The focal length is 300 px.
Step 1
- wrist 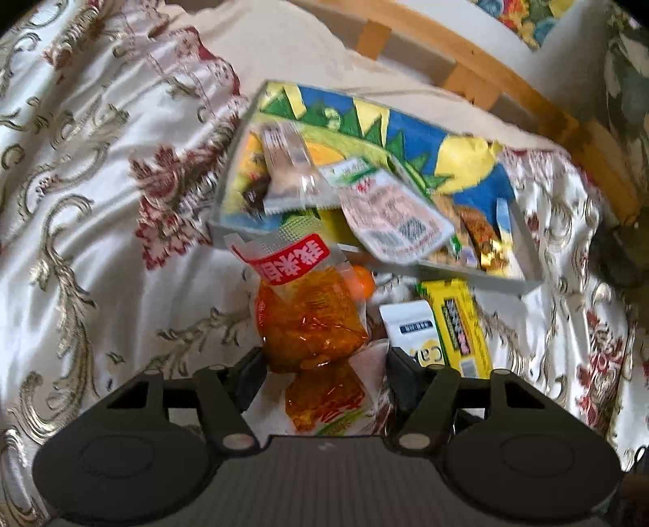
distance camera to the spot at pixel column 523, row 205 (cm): 39
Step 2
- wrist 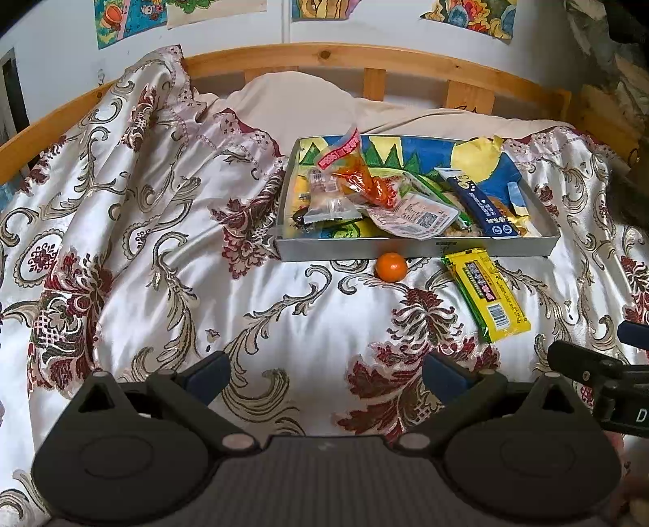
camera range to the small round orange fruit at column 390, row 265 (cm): 31
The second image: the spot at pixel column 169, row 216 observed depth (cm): 30
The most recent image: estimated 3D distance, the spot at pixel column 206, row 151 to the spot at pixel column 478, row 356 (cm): 46
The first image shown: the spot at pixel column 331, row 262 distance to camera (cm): 14
